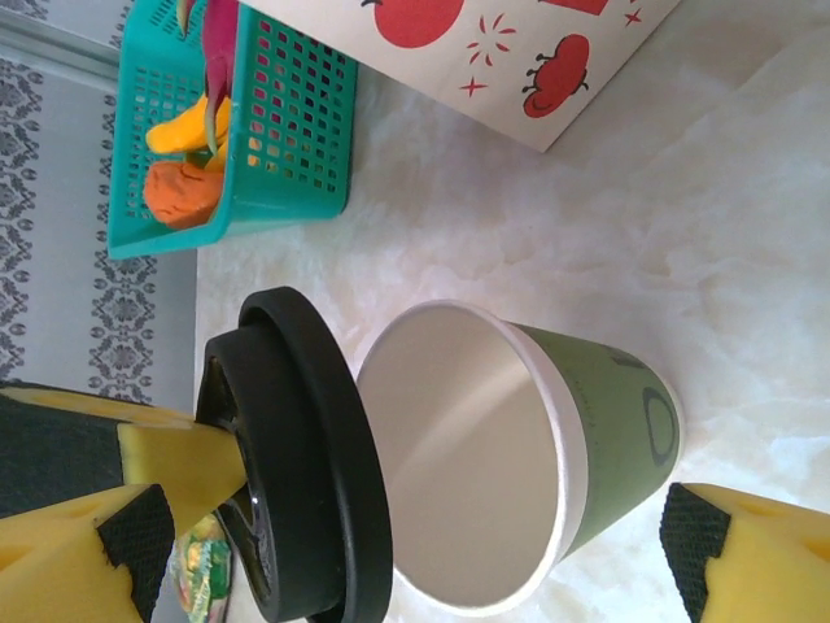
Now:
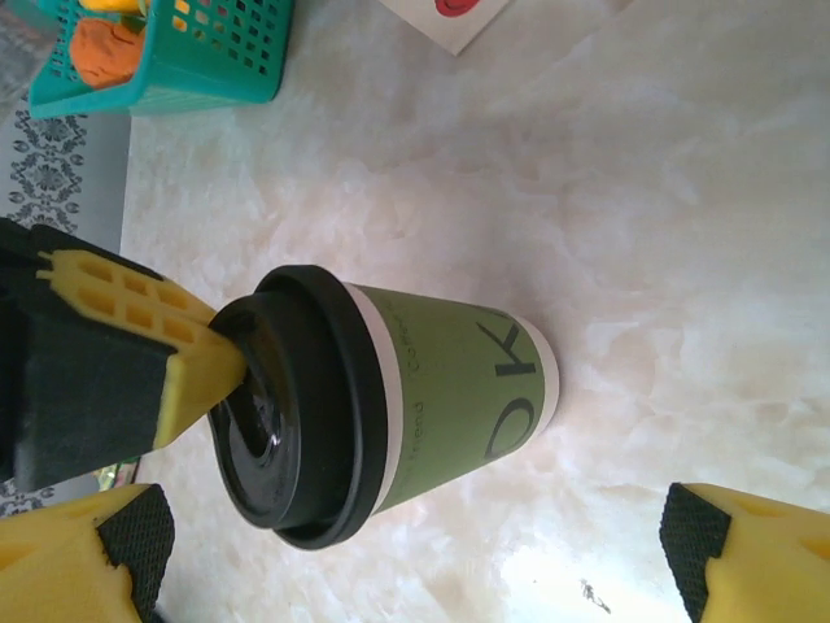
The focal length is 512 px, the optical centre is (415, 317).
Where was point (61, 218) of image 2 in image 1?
[138, 346]
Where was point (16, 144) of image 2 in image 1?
[96, 283]
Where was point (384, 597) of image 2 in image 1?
out of view
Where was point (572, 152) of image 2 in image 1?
[708, 242]
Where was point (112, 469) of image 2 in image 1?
[203, 605]
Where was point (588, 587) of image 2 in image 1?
out of view
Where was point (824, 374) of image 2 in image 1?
out of view
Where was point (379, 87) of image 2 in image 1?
[458, 192]
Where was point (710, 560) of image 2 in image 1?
on the gripper
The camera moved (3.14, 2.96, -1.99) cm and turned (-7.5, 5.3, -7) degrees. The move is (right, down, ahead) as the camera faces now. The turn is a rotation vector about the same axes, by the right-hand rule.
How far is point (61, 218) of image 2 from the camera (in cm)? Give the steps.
Match in image 1: (138, 346)
Lens distortion: small
Corrected for the turn = (138, 346) rotated by (7.5, -5.3, 7) degrees = (74, 240)
Shift in y = 240 - 218 = 22 px
Pixels from centre = 240 - 317 = -77 px
Depth = (focal length * move down - pixels from centre * move ahead) / shift = (512 * 2.96 - (-77) * (-1.99)) / 22 = (1515.52 - 153.23) / 22 = 1362.29 / 22 = 61.9 cm
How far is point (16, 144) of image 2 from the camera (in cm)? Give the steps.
Match in image 1: (96, 283)
Lens distortion: small
Corrected for the turn = (96, 283) rotated by (7.5, -5.3, 7) degrees = (29, 165)
Shift in y = 165 - 144 = 21 px
Pixels from centre = 165 - 317 = -152 px
Depth = (focal length * move down - pixels from centre * move ahead) / shift = (512 * 2.96 - (-152) * (-1.99)) / 21 = (1515.52 - 302.48) / 21 = 1213.04 / 21 = 57.8 cm
